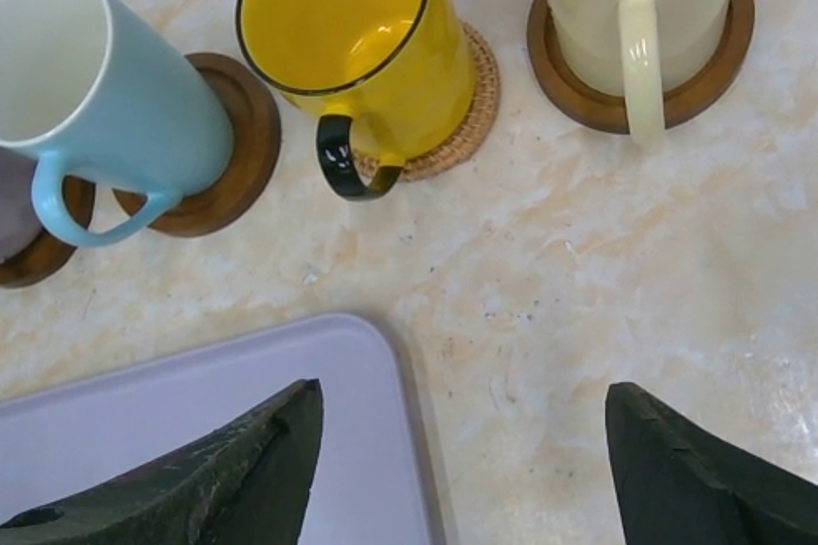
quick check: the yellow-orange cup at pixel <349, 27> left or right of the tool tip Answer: left
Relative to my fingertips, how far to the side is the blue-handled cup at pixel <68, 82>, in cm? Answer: left: 19.4 centimetres
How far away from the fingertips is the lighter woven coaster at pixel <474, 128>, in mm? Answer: 215 millimetres
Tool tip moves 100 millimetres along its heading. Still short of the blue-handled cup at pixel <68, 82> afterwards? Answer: yep
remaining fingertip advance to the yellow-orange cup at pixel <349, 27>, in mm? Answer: 244 millimetres
